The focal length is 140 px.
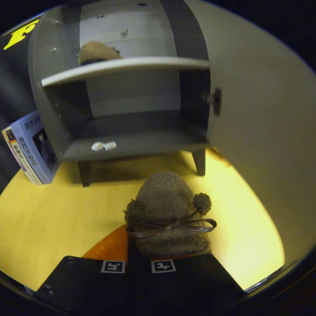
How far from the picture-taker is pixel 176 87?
0.512 metres

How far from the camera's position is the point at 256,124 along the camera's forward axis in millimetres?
169

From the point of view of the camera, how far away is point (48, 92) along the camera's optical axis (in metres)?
0.212

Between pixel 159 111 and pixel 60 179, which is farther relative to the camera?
pixel 159 111

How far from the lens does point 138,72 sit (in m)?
0.456

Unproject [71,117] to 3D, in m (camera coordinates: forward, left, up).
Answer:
(0.330, 0.233, 0.131)

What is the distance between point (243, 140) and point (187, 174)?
0.236 meters

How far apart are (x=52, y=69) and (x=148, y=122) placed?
0.339m

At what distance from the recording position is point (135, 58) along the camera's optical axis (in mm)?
209

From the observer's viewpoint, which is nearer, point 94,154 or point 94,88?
point 94,154

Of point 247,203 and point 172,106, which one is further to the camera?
point 172,106

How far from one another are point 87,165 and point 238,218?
1.429 ft

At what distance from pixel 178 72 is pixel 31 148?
0.592 m

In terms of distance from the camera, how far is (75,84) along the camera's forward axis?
35.0 cm

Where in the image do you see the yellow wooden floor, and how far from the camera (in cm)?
[39,219], 24.4 cm

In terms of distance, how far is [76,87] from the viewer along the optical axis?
14.13 inches

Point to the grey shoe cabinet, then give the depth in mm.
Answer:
(118, 109), 540 mm

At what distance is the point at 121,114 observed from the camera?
549 mm

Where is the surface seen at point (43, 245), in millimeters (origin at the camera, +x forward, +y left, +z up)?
(182, 248, -227)
